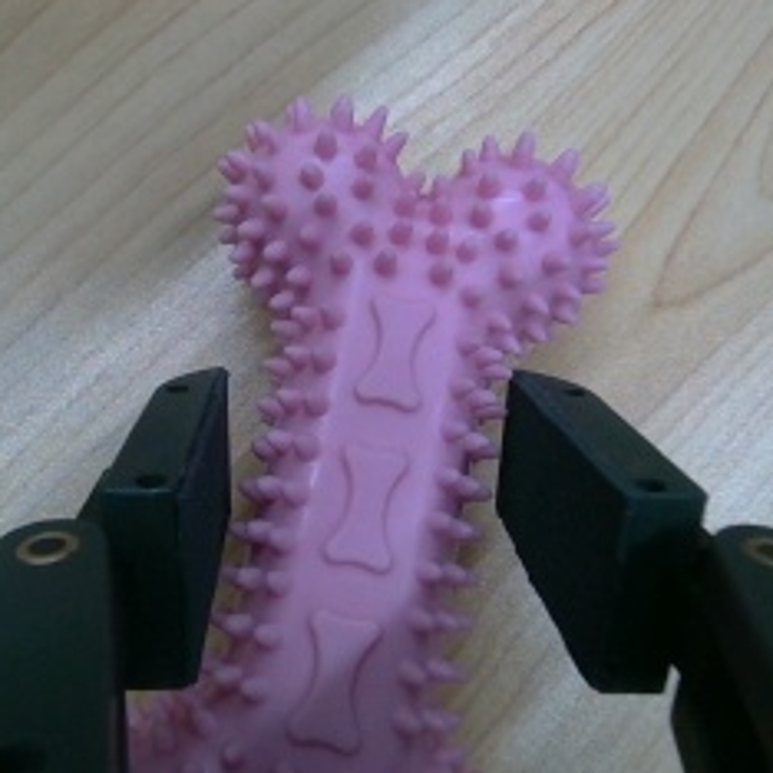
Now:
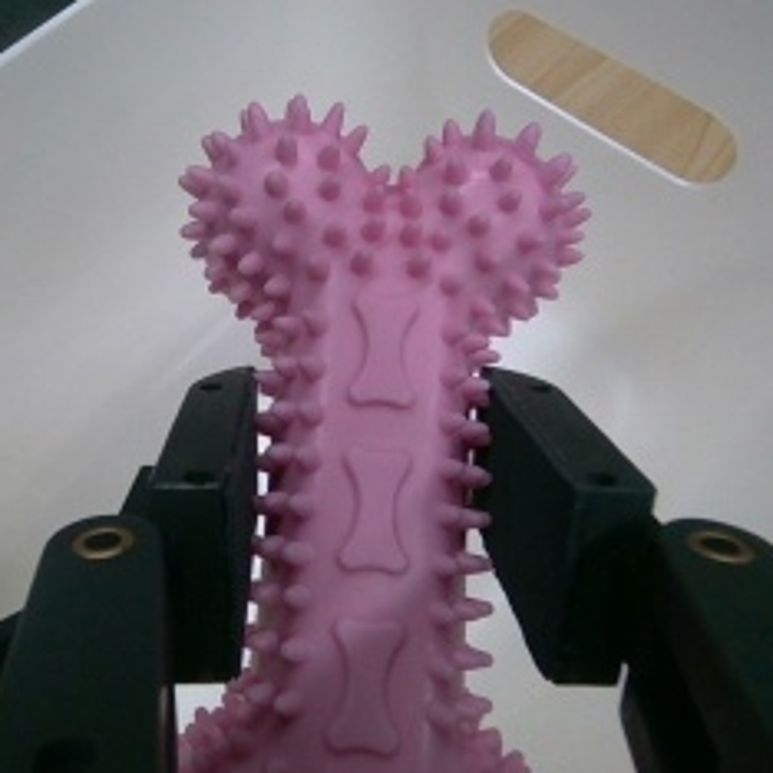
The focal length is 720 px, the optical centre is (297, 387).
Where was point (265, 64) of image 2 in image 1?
out of view
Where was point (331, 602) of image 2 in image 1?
moved
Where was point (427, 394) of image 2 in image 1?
moved
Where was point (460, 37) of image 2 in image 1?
out of view
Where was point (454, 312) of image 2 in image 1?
moved
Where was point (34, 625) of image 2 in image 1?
on the gripper
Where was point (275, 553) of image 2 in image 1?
on the gripper
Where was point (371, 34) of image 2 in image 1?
out of view
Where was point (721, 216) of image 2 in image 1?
out of view
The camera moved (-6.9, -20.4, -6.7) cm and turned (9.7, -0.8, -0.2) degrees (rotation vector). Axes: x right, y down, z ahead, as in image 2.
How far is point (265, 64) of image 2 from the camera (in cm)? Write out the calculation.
Same point in image 1: out of view, so can't triangulate
Depth ≈ 21.9 cm
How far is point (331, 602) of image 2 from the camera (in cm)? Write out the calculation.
Same point in image 1: it moved, so can't triangulate
Depth ≈ 7.6 cm
